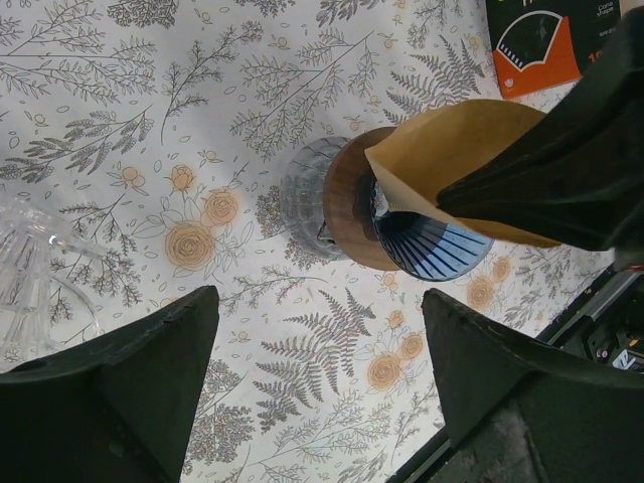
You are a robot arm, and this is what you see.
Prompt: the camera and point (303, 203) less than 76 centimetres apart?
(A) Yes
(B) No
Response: A

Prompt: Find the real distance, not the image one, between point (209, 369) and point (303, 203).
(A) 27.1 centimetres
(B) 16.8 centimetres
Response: B

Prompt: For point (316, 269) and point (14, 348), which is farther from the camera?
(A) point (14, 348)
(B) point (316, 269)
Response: B

